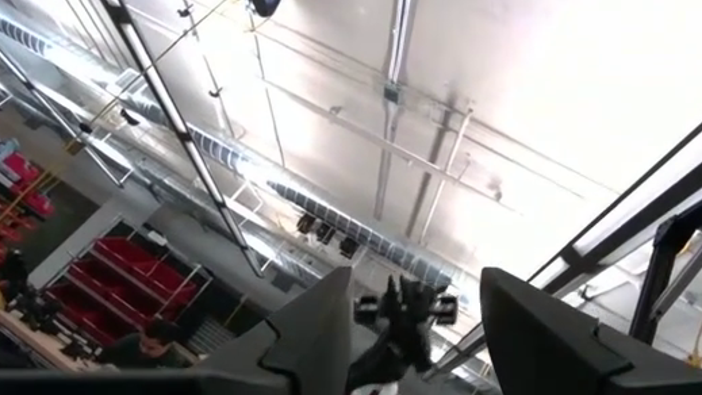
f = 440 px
> Is the gap between the camera and the surface at column 488, row 148 smaller than 5 feet?
No
> How much farther off is the surface at column 187, row 16 than the surface at column 39, row 336?
4.2 feet
> At what distance from the camera does the surface at column 184, row 280 appear?
16.5 feet
> between the surface at column 598, row 43 and the surface at column 81, row 260 which is further from camera
The surface at column 81, row 260
> Give me the direct distance from the surface at column 598, row 43 to the surface at column 184, row 280.
15.1 feet
